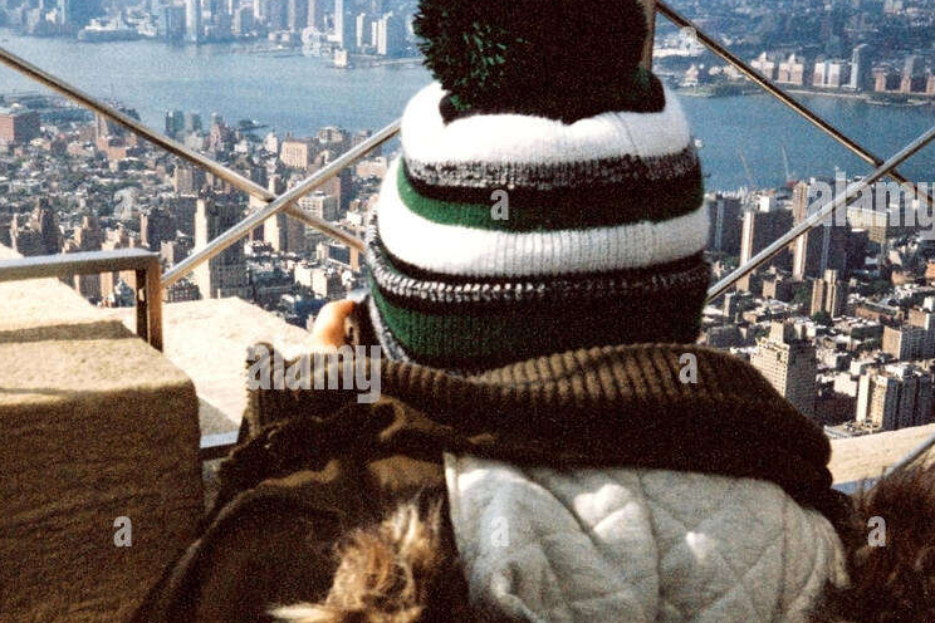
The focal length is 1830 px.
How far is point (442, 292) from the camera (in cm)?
102.5
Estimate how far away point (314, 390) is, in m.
1.04
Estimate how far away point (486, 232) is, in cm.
100.2
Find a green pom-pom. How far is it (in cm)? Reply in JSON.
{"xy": [532, 23], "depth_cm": 101.2}
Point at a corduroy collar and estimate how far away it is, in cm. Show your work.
Pixel: (556, 412)
Edge pixels: (246, 397), (825, 437)
Size in pixels = sqrt((825 - 246)**2 + (437 - 397)**2) = 580 px
Physical size ~ 31.6 cm
Depth = focal length * physical size / size in pixels = 1830 * 31.6 / 580 = 99.7 cm
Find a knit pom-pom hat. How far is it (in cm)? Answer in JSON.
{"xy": [535, 163], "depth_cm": 99.8}
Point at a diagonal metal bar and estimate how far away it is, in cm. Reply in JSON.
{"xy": [106, 109], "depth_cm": 148.3}
